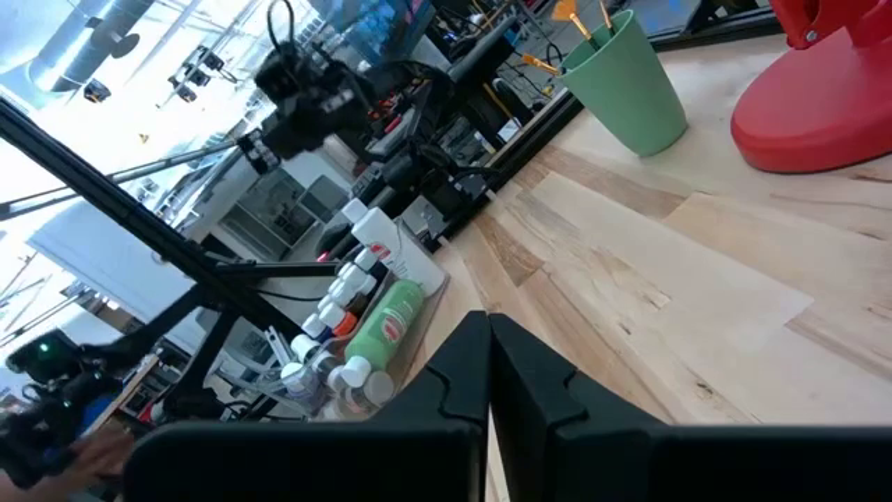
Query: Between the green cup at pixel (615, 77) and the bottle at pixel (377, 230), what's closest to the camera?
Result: The green cup, by the look of it.
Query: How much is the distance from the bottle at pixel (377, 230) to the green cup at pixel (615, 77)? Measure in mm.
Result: It comes to 333 mm.
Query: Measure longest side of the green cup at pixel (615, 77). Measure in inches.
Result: 5.4 in.
